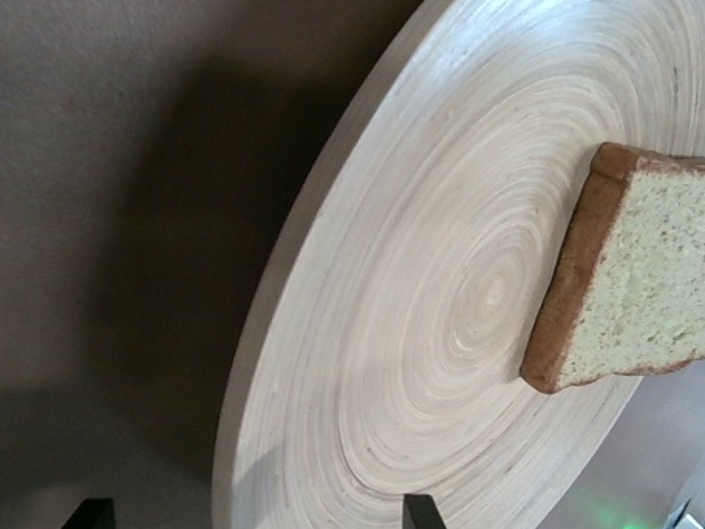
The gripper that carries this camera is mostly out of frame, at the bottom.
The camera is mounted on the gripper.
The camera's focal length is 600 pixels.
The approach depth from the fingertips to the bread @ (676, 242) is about 0.110 meters.
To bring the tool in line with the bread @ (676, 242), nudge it right.
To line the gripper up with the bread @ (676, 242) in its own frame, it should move 0.180 meters to the right and 0.075 meters up.
